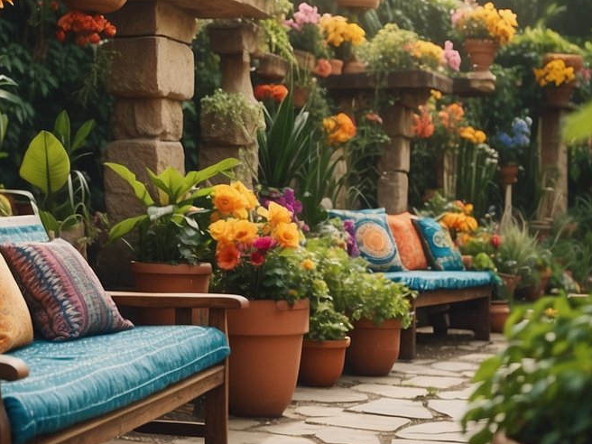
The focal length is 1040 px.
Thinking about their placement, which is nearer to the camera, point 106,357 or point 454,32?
point 106,357

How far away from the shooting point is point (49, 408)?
232 centimetres

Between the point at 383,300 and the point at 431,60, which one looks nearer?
the point at 383,300

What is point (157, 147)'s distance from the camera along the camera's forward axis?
5.03 meters

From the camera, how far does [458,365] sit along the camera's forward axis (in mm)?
6013

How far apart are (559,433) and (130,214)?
348cm

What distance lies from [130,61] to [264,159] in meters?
1.44

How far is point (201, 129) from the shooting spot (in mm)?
5738

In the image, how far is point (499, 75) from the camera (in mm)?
10039

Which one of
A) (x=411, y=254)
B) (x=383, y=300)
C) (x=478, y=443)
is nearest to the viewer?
(x=478, y=443)

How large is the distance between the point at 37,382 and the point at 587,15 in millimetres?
16846

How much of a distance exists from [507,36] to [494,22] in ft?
0.65

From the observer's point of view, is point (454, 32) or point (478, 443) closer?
point (478, 443)

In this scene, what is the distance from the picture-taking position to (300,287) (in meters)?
4.56

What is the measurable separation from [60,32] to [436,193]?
4.42 metres

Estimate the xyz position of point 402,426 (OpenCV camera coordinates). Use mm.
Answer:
(442, 853, 4348)

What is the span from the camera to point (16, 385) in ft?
7.77

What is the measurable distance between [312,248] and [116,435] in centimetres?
256

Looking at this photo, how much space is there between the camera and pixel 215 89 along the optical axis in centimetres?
633

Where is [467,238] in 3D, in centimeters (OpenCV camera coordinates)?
(125, 12, 763)

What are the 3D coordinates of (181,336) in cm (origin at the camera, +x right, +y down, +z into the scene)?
(-38, 38, 341)

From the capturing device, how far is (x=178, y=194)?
474 centimetres

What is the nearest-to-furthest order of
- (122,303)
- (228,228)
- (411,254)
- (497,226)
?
(122,303) → (228,228) → (411,254) → (497,226)
